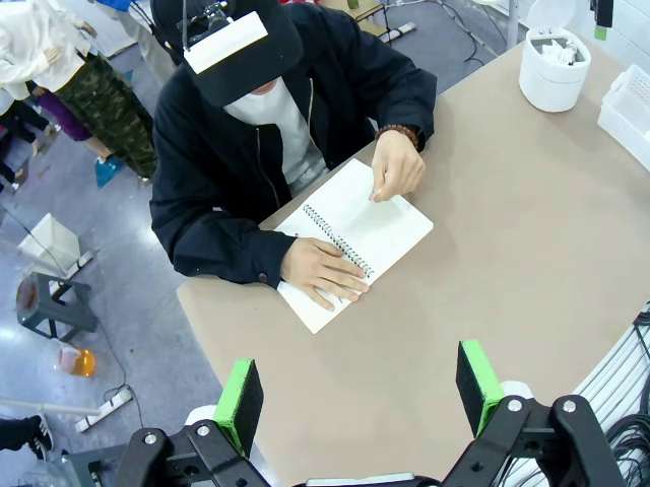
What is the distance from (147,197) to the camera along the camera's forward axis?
6.710ft

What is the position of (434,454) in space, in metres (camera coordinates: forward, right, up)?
(0.489, 0.170, -0.319)

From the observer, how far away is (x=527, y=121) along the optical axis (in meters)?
0.648

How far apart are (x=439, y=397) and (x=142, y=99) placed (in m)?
2.899

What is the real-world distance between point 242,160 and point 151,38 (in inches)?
57.26

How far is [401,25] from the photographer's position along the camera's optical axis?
2.092 m

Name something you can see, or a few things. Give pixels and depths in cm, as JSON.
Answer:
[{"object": "bin", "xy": [555, 82], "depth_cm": 56.3}, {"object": "notebook", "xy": [355, 238], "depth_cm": 64.9}]

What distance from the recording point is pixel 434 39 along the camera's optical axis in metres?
1.981

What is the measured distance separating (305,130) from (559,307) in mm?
597

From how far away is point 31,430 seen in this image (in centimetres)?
155.1

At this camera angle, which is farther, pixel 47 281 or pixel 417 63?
pixel 417 63

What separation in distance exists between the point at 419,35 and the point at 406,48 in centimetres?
16.4

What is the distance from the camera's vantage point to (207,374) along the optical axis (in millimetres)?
1557

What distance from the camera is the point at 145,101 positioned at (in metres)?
2.464

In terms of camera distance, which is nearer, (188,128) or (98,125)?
(188,128)

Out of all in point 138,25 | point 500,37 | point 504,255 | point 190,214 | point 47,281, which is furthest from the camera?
point 500,37

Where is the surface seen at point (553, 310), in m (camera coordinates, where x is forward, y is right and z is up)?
(0.517, 0.376, -0.104)

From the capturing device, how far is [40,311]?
55.94 inches
